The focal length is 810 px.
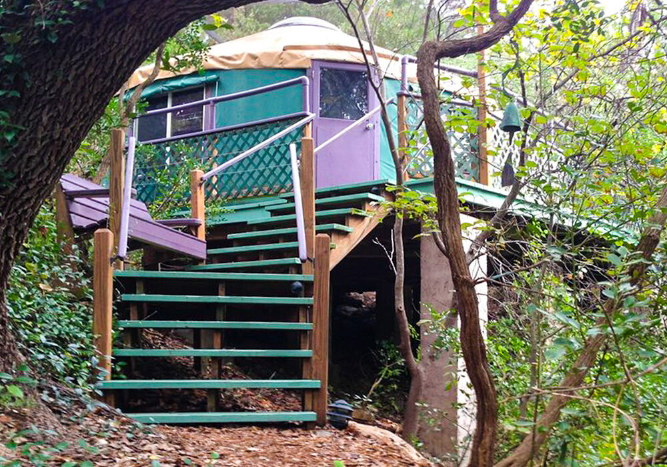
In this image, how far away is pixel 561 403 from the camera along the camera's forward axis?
331 centimetres

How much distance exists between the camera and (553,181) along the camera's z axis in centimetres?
442

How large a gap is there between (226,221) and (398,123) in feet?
6.57

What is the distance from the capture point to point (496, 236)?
21.4 feet

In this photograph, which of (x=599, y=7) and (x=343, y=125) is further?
(x=343, y=125)

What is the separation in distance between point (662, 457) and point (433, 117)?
5.22 feet

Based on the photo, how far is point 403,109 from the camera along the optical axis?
815cm

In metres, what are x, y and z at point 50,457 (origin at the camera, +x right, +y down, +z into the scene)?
(-1.25, 0.99, 3.59)

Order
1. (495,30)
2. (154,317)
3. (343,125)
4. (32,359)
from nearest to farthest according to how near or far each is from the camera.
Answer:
(495,30), (32,359), (154,317), (343,125)

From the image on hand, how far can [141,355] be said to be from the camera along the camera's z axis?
535 centimetres

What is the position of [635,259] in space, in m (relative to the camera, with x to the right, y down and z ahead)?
(1.16, 0.10, 3.10)

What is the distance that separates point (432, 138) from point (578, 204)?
2612 mm

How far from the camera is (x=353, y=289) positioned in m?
11.7

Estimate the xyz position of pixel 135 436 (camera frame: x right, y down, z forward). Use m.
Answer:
(-1.08, 1.10, 4.40)

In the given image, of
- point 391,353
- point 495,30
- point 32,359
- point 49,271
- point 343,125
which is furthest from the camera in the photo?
point 343,125

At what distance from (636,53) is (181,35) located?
4.40 m

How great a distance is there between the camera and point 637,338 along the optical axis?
3299mm

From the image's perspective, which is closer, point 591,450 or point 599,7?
point 591,450

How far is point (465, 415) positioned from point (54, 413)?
3717mm

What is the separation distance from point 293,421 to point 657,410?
8.20 feet

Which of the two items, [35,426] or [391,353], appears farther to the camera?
[391,353]

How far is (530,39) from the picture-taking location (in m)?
6.38

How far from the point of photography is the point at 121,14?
3.53m
